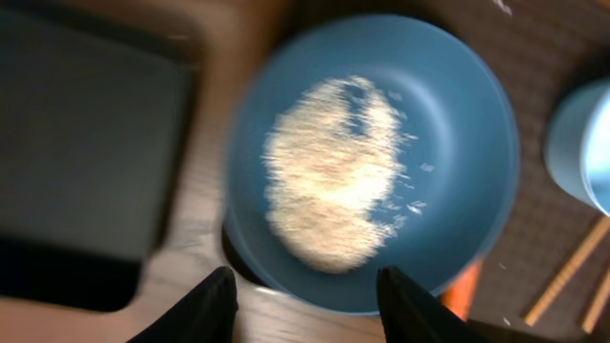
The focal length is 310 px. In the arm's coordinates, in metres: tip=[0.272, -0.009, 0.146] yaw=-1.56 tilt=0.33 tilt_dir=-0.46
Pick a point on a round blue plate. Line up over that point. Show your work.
Round blue plate: at (391, 49)
Where the gripper would land: (276, 185)
Gap right in the image ≈ 0.077 m
Gap up in the image ≈ 0.098 m
Image right, in the arm's axes = (cos(yaw), sin(yaw)) = (cos(-1.56), sin(-1.56)) = (0.011, -1.000)
Image up, in the arm's axes = (-sin(yaw), cos(yaw)) = (1.000, 0.011)
Move = gap right × image right + gap up × image up = 0.077 × (0.011, -1.000) + 0.098 × (1.000, 0.011) = (0.099, -0.076) m
Target = tip + move = (0.272, -0.009) + (0.099, -0.076) = (0.371, -0.085) m
Distance to move = √(0.099² + (-0.076)²) = 0.125 m
Already lined up (within 0.02 m)? 0.125 ≥ 0.02, so no
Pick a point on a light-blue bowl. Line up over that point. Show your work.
Light-blue bowl: at (577, 149)
Where the gripper would land: (276, 185)
Gap right in the image ≈ 0.222 m
Gap up in the image ≈ 0.031 m
Image right, in the arm's axes = (cos(yaw), sin(yaw)) = (cos(-1.56), sin(-1.56)) = (0.011, -1.000)
Image up, in the arm's axes = (-sin(yaw), cos(yaw)) = (1.000, 0.011)
Move = gap right × image right + gap up × image up = 0.222 × (0.011, -1.000) + 0.031 × (1.000, 0.011) = (0.033, -0.222) m
Target = tip + move = (0.272, -0.009) + (0.033, -0.222) = (0.305, -0.231) m
Distance to move = √(0.033² + (-0.222)²) = 0.224 m
Already lined up (within 0.02 m)? 0.224 ≥ 0.02, so no
